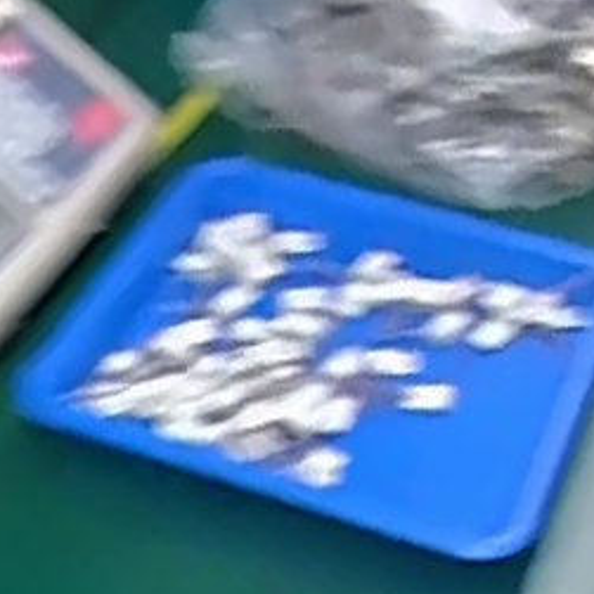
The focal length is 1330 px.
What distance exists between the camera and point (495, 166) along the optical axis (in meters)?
0.56

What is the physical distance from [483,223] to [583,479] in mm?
127

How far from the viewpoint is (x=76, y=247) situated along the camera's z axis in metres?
0.61

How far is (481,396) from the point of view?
0.55 meters

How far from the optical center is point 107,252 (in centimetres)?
62.2

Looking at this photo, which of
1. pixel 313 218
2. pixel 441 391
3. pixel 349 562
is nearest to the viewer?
pixel 349 562

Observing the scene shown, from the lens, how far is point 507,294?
593 mm

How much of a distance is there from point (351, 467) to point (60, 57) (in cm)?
25.4

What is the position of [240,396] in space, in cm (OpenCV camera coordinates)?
(-2.3, 4.1, 56.0)

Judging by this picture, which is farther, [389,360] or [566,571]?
[389,360]

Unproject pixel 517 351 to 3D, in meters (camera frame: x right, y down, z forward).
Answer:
(0.095, 0.024, 0.569)

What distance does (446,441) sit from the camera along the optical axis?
0.53 meters

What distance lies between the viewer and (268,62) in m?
0.59

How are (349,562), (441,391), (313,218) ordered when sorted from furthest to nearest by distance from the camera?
1. (313,218)
2. (441,391)
3. (349,562)

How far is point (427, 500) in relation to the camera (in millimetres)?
507

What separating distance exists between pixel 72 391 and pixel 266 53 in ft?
0.56

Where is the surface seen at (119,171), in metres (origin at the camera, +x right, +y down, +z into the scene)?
(-0.083, -0.059, 0.641)

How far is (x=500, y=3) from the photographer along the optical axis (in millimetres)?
668

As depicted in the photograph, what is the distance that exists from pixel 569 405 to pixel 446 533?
88 mm

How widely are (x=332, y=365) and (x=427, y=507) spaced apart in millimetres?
92

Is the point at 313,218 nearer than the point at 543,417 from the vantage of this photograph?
No

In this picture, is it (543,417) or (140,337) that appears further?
(140,337)

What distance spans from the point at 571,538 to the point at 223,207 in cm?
23.2
